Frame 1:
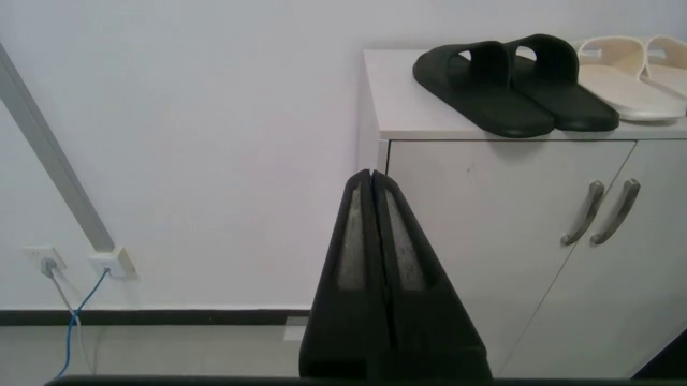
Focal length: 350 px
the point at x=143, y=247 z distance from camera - 706 mm
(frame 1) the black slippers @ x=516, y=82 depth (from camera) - 341 mm
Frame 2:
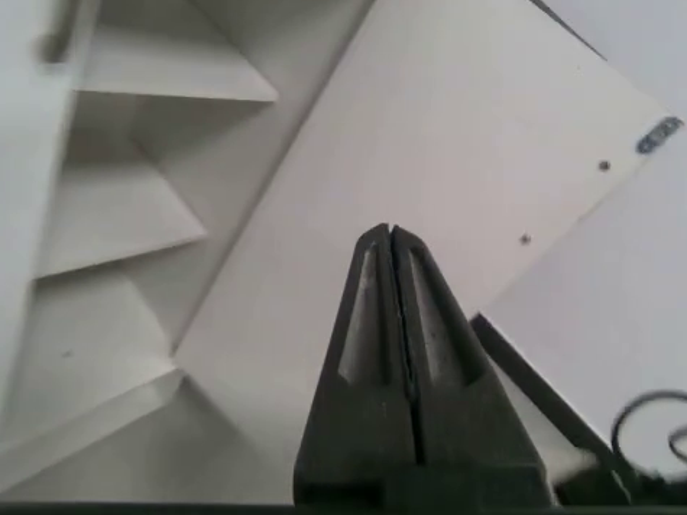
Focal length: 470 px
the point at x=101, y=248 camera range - 334 mm
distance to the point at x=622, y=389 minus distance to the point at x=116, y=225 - 862 mm
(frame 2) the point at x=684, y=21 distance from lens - 1042 mm
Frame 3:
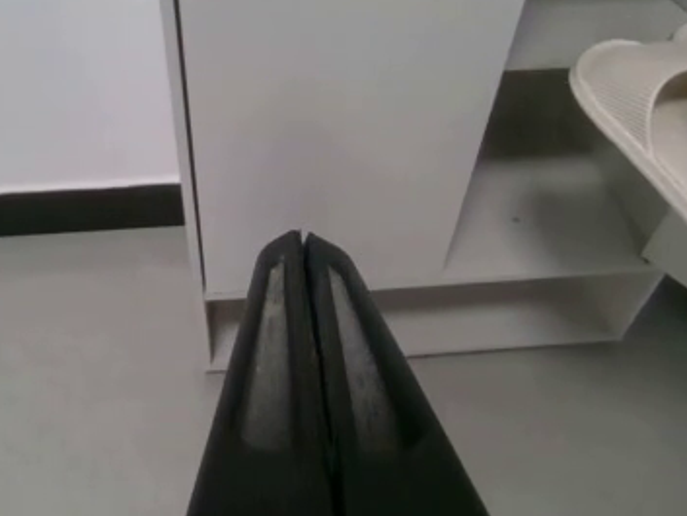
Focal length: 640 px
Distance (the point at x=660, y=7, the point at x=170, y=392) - 569 mm
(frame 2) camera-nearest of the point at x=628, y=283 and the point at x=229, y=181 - the point at x=229, y=181
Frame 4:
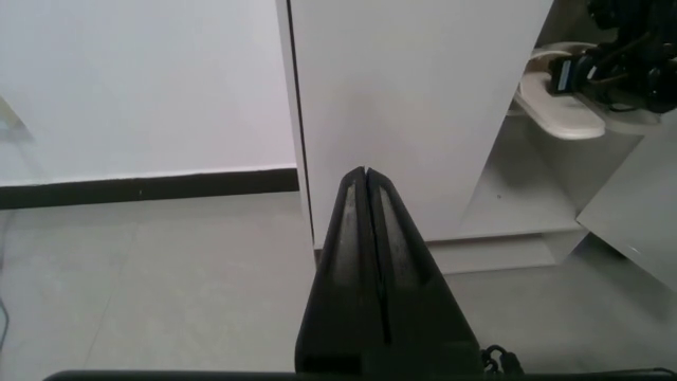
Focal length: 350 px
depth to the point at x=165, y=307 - 578 mm
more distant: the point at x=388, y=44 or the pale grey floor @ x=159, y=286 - the pale grey floor @ x=159, y=286
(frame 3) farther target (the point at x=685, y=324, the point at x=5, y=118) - the point at x=685, y=324
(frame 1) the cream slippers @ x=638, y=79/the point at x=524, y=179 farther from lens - the cream slippers @ x=638, y=79
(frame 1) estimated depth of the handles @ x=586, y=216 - 342 mm
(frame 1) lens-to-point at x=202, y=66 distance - 499 mm
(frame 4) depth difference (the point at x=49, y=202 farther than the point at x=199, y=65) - 157 mm
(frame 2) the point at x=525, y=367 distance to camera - 1336 mm
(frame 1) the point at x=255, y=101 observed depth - 530 mm
